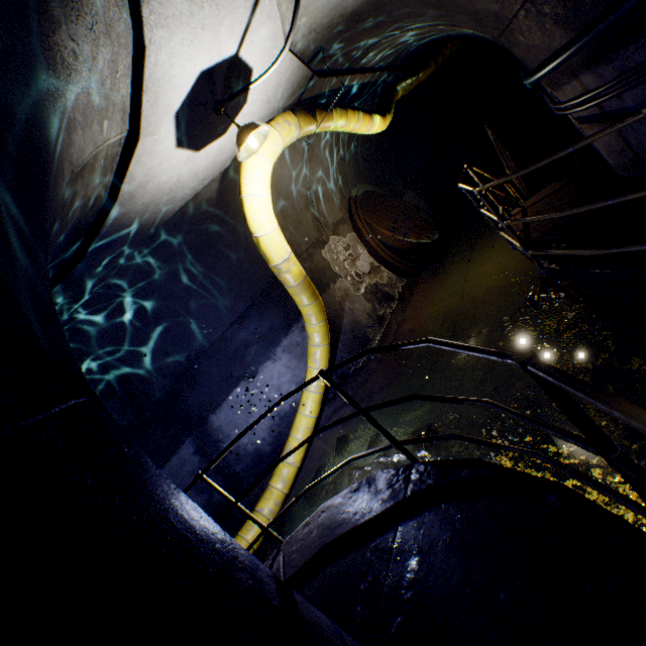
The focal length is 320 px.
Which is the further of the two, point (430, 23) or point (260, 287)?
point (260, 287)

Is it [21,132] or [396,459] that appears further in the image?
[396,459]

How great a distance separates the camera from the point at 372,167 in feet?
34.4

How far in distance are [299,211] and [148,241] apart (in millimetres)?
3250

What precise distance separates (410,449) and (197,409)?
411 cm

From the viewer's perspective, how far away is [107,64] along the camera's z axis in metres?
2.09

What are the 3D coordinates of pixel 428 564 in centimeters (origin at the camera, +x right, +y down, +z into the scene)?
(71, 163, 217)

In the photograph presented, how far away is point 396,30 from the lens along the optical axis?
4.73m

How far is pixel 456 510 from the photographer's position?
2.31 m

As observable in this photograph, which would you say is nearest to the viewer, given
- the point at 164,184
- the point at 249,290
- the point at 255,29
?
the point at 255,29

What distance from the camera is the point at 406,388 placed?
19.4ft

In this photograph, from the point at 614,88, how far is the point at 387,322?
5.27m

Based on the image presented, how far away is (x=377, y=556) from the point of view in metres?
2.54

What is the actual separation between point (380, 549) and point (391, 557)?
0.15m

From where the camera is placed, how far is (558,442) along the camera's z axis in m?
3.19

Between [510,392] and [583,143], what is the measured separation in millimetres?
2951

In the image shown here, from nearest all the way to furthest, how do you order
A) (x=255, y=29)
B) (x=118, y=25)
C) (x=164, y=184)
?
(x=118, y=25)
(x=255, y=29)
(x=164, y=184)

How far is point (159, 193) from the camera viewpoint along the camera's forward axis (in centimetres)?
372

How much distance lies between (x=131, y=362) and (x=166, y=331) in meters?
0.79

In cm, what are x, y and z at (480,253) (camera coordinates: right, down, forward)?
(413, -181, 845)

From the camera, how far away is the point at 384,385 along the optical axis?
6395 mm

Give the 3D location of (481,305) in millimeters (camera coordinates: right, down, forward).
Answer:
(3145, -349, 6391)

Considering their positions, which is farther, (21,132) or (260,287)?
(260,287)
